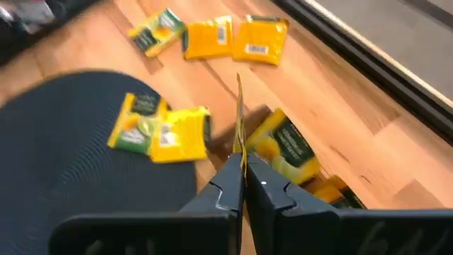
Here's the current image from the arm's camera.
camera frame is x right, y up, z backward. where is the barcode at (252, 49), in inches? -> 1.5, 4.1, -12.2
Please provide the camera-relative position of the yellow sachet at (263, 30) as an (x, y, z) triple in inches, using the convention x right, y up, z backward. -> 2.1, 5.2, -12.5
